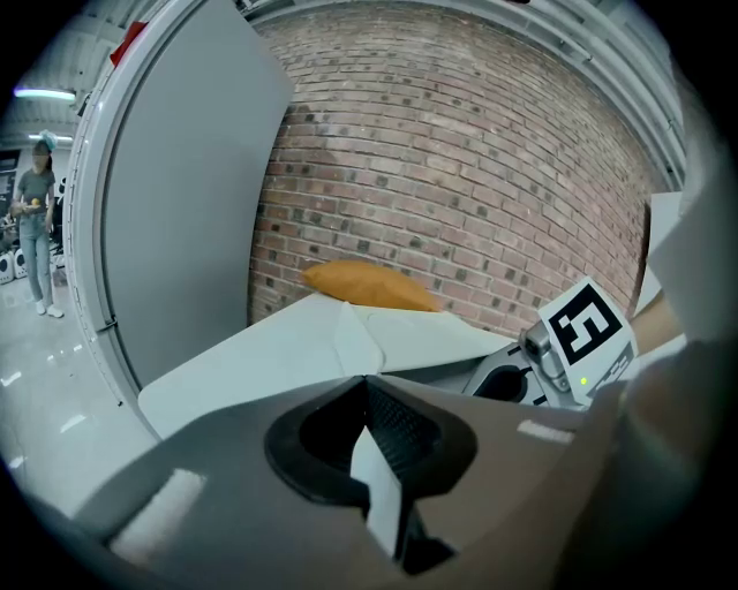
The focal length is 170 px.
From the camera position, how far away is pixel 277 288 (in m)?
0.70

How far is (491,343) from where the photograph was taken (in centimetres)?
51.0

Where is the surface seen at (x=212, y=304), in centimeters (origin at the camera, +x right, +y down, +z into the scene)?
(-51.9, 4.3, 47.7)

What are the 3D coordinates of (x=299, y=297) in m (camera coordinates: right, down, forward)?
(-0.278, 0.024, 0.696)

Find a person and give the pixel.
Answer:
(37, 225)

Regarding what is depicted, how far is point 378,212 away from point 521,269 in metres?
0.59

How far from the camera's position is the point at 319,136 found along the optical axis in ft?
1.72

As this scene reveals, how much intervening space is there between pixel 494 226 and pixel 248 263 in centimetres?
93.8

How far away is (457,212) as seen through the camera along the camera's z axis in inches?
20.86

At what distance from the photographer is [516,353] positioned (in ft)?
0.50

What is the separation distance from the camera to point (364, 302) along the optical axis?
481mm

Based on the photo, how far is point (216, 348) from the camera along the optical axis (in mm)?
208

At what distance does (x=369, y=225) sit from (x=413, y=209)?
0.16m

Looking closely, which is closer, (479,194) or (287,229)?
(479,194)

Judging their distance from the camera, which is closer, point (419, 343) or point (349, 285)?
point (419, 343)

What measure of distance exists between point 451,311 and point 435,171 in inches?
20.16

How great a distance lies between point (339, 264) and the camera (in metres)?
0.49

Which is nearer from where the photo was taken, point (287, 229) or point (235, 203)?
point (235, 203)
